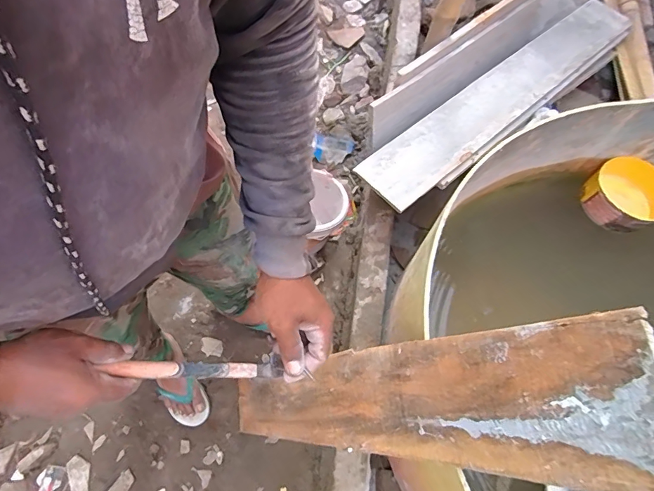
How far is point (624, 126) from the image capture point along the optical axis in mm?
1015

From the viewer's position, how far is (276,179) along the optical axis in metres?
0.42

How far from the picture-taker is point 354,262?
1354 millimetres

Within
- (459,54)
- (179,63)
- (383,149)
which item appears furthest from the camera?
(459,54)

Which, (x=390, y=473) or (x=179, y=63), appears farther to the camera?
(x=390, y=473)

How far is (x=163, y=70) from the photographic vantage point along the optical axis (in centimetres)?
22.8

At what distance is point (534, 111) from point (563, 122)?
1.348ft

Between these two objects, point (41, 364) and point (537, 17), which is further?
point (537, 17)

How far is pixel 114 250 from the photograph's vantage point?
30.7cm

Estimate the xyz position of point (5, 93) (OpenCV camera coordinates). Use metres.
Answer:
(-0.138, -0.065, 0.166)

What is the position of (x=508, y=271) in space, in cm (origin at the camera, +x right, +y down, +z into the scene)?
(93.9, 13.5, 230.1)

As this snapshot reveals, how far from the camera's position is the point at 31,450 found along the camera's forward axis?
112.6cm

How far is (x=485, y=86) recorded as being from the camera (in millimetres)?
1327

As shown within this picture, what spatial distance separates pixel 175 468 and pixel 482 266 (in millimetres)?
1888

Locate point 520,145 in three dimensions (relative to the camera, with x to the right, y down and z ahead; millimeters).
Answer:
(408, -213, 940)

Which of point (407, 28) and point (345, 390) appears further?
point (407, 28)

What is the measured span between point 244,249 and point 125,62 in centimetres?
54.7

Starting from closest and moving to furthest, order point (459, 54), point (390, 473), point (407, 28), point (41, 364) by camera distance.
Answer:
point (41, 364)
point (390, 473)
point (459, 54)
point (407, 28)

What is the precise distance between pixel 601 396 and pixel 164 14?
504mm

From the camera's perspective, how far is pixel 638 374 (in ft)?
1.38

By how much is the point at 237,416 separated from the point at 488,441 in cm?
83.7

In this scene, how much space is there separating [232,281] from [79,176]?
552 mm

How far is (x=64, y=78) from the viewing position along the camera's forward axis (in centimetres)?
17.9
